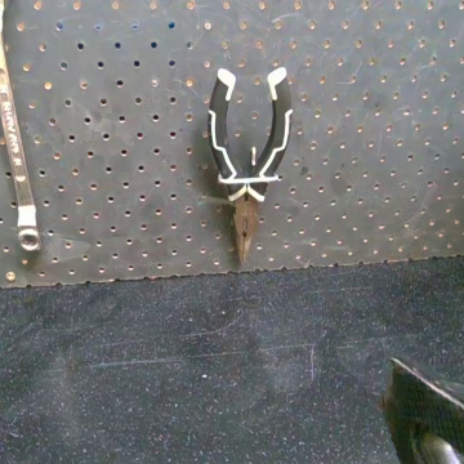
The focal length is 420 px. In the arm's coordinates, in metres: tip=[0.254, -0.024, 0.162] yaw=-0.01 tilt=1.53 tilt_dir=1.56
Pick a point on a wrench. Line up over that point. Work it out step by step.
Wrench: pixel (9, 117)
Where the gripper would land: below the picture
Gap right in the picture ≈ -0.131 m
Gap up in the picture ≈ 0.227 m
Picture right, in the arm's axes = (cos(yaw), sin(yaw)) = (cos(-0.01), sin(-0.01)) = (1.000, -0.010)
Picture up, in the arm's axes = (-sin(yaw), cos(yaw)) = (0.010, 1.000)
Move = gap right · picture right + gap up · picture up = -0.131 · (1.000, -0.010) + 0.227 · (0.010, 1.000) = (-0.129, 0.228) m
Target = tip + move = (0.254, -0.024) + (-0.129, 0.228) = (0.125, 0.204) m
Length of the move = √((-0.129)² + 0.228²) = 0.262 m
Already lined up (within 0.02 m)? 0.262 ≥ 0.02, so no
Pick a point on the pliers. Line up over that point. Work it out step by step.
Pliers: pixel (245, 224)
Where the gripper would land: below the picture
Gap right in the picture ≈ 0.049 m
Gap up in the picture ≈ 0.248 m
Picture right, in the arm's axes = (cos(yaw), sin(yaw)) = (cos(-0.01), sin(-0.01)) = (1.000, -0.010)
Picture up, in the arm's axes = (-sin(yaw), cos(yaw)) = (0.010, 1.000)
Move = gap right · picture right + gap up · picture up = 0.049 · (1.000, -0.010) + 0.248 · (0.010, 1.000) = (0.051, 0.248) m
Target = tip + move = (0.254, -0.024) + (0.051, 0.248) = (0.305, 0.224) m
Length of the move = √(0.051² + 0.248²) = 0.253 m
Already lined up (within 0.02 m)? 0.253 ≥ 0.02, so no
